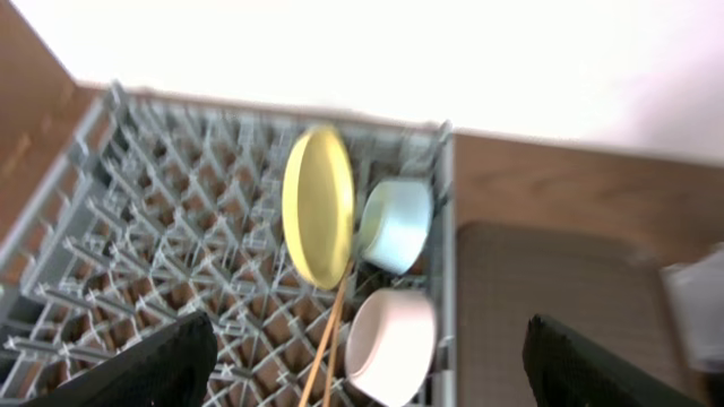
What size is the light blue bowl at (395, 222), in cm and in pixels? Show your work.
Actual span ≈ 10.8 cm
Edge pixels: (382, 268), (408, 179)
Span in the image = sqrt((408 - 382)^2 + (268 - 179)^2) = 93 px
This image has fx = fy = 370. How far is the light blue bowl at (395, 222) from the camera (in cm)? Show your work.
Depth = focal length * actual span / span in the image = 370 * 10.8 / 93 = 43.0 cm
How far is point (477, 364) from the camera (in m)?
0.452
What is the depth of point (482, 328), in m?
0.474
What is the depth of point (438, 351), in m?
0.382
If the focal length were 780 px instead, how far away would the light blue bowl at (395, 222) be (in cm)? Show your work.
Depth = focal length * actual span / span in the image = 780 * 10.8 / 93 = 90.6 cm
